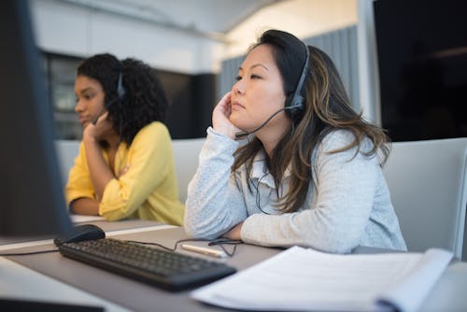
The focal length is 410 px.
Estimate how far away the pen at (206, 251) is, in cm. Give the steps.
Edges: (180, 246), (227, 255)
Actual size across the line of sight ≈ 9.1 cm
Size in pixels = √((227 - 180)² + (255 - 246)²) = 48 px
Distance = focal length · actual size / size in pixels = 410 · 9.1 / 48 = 77.7 cm
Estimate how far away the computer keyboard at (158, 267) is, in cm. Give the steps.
Edges: (61, 246), (218, 279)
Actual size across the line of sight ≈ 24.4 cm
Size in pixels = √((218 - 61)² + (279 - 246)²) = 160 px
Distance = focal length · actual size / size in pixels = 410 · 24.4 / 160 = 62.5 cm
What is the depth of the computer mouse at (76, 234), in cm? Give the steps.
Edges: (53, 240), (104, 232)
Actual size across the line of sight ≈ 11.3 cm
Size in pixels = √((104 - 53)² + (240 - 232)²) = 52 px
Distance = focal length · actual size / size in pixels = 410 · 11.3 / 52 = 89.1 cm
